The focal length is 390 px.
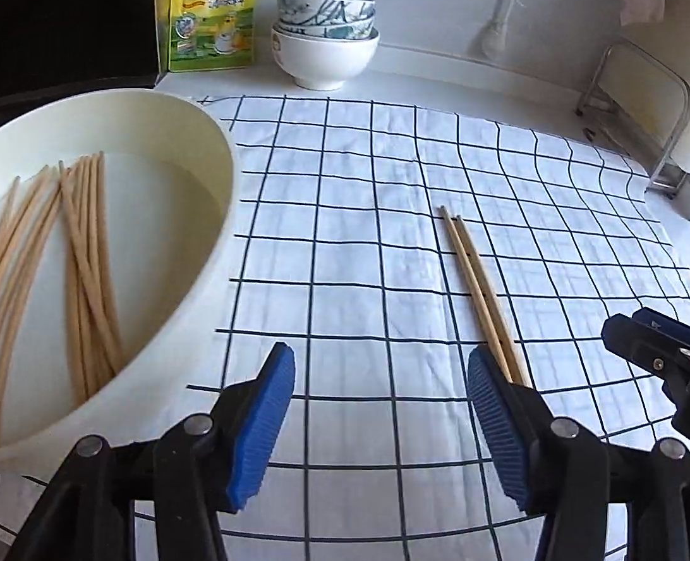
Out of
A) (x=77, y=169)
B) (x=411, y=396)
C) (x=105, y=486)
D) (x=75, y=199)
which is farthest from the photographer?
(x=77, y=169)

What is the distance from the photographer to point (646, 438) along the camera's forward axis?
0.190 m

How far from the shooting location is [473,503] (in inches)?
6.72

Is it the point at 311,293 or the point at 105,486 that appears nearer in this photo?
the point at 105,486

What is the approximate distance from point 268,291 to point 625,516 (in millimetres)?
270

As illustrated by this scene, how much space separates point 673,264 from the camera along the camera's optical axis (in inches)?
12.07

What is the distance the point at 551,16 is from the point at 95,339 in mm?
653

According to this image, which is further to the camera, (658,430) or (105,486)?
(658,430)

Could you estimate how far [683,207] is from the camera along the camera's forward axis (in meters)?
0.389

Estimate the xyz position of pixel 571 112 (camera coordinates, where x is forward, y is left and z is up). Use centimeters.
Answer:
(53.0, -38.2, 28.3)

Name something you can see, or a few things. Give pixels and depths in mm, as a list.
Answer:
- yellow pouch (215, 13): 413 mm
- metal rack (642, 108): 382 mm
- white bowl (206, 234): 237 mm

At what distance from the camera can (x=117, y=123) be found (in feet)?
0.859

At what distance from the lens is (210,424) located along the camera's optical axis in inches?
3.12

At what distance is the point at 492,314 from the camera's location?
0.817 feet

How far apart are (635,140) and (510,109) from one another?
0.738 feet

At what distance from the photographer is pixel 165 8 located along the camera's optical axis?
38.3 centimetres

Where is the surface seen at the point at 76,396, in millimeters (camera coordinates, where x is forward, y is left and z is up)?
(159, 140, -62)

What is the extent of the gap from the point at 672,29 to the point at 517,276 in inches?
17.66
